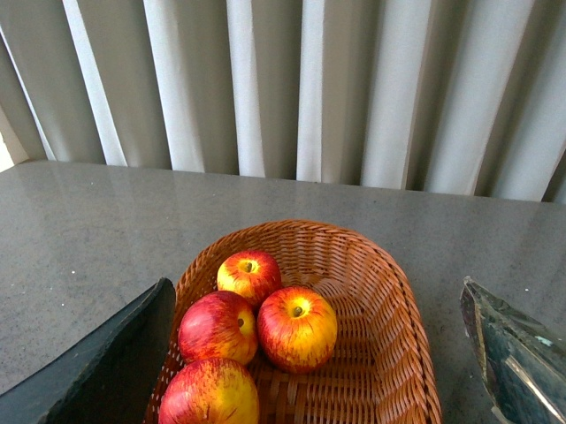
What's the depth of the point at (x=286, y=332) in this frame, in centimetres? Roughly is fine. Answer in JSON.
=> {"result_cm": 30}
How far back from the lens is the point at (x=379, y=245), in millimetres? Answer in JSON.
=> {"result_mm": 529}
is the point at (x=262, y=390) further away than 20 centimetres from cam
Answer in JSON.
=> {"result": true}
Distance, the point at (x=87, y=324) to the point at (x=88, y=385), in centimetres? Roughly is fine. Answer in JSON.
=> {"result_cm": 40}
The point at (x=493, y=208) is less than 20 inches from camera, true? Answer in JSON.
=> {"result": false}
